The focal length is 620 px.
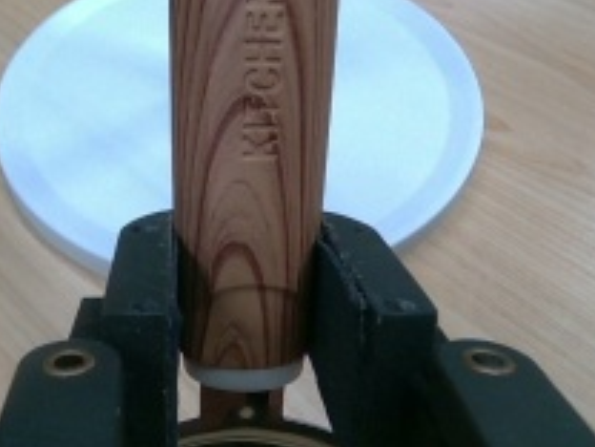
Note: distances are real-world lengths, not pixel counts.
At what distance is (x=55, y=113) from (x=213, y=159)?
195 mm

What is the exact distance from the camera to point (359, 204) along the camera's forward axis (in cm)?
23.6

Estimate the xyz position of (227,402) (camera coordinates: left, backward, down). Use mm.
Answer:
(11, -92, 27)

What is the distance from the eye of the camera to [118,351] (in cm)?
7.2

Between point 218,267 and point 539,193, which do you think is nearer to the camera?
point 218,267

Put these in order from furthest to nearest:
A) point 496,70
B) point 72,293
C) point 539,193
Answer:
point 496,70, point 539,193, point 72,293

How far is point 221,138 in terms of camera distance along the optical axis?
0.279 ft

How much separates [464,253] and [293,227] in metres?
0.161

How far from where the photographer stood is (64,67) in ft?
0.896

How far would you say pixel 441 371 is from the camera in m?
0.074

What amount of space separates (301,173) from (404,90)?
0.199m

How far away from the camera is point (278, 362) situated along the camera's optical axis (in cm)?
9.2

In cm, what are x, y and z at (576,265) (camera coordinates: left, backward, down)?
(-9.9, -23.9, 1.5)

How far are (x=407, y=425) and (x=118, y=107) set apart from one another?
0.215 meters

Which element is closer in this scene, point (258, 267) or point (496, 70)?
point (258, 267)

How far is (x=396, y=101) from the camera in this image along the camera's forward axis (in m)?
0.272

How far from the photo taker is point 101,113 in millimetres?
257

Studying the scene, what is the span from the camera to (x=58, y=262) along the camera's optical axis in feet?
0.723

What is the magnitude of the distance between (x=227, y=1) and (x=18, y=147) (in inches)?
7.45

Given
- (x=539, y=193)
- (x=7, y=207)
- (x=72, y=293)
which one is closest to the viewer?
(x=72, y=293)

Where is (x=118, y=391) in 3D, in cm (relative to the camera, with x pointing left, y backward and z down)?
(1.9, -6.4, 1.8)

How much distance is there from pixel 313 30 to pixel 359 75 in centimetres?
19.9

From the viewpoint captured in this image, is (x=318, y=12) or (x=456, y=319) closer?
(x=318, y=12)
